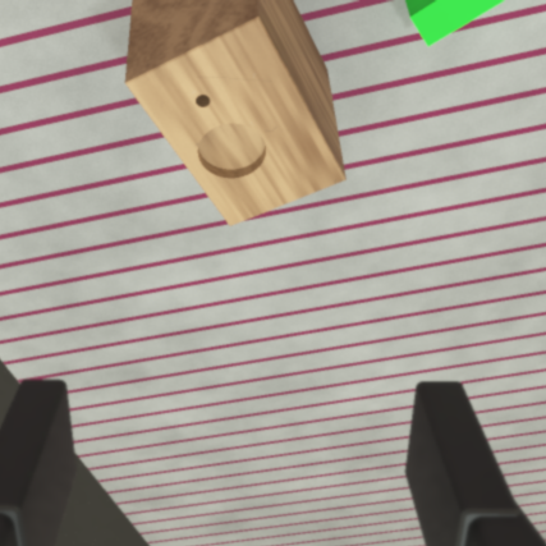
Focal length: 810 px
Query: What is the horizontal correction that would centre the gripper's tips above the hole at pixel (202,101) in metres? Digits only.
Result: 0.06
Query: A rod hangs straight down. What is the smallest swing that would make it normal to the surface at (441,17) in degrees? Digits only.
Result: 0
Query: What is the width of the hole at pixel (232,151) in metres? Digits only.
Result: 0.03
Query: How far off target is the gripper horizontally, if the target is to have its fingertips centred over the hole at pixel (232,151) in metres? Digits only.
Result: 0.08
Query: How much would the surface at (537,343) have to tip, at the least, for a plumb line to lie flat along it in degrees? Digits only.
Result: 90
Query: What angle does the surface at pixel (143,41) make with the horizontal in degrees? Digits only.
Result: 90
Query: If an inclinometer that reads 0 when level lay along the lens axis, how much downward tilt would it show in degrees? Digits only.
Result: 42
